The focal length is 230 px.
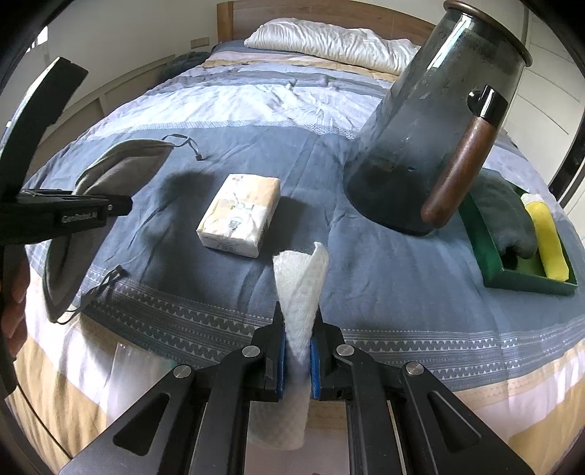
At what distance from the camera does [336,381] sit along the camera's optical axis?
0.06 m

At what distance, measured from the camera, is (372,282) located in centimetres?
17.3

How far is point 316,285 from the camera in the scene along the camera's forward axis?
9.9cm

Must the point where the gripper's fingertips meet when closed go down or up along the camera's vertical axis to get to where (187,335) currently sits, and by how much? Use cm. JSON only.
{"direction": "down", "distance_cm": 2.4}

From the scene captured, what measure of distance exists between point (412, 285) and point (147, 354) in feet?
0.72

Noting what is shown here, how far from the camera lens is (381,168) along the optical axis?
0.604ft

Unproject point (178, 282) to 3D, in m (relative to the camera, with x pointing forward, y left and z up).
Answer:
(0.166, 0.093, -0.025)

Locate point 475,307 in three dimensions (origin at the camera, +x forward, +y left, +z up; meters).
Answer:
(0.160, -0.170, -0.053)

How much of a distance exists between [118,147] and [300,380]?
24.4cm

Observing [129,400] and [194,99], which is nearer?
[129,400]

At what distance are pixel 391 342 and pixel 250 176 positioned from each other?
0.18m

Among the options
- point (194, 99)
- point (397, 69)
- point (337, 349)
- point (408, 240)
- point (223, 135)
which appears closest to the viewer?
point (337, 349)

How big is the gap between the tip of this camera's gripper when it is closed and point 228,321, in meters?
0.05

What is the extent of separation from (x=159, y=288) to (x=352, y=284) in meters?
0.15

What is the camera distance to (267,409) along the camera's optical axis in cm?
8.0

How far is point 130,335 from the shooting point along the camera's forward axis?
0.448ft

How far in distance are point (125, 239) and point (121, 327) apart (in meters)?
0.10

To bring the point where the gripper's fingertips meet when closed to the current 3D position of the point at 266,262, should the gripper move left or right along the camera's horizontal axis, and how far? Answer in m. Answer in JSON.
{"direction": "left", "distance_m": 0.023}

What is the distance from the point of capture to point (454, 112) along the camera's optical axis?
0.11 metres

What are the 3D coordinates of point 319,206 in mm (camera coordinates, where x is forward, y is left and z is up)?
(219, -25, 44)

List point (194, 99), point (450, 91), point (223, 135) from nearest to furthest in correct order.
point (450, 91)
point (223, 135)
point (194, 99)

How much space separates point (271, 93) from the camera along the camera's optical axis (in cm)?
44.5

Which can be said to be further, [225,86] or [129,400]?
[225,86]

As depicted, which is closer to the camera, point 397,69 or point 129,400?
point 129,400

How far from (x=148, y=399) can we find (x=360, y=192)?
0.22 meters

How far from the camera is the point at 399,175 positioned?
0.18 meters

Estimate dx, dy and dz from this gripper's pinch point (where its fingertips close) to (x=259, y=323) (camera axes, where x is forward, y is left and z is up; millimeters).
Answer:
(23, 25, -14)
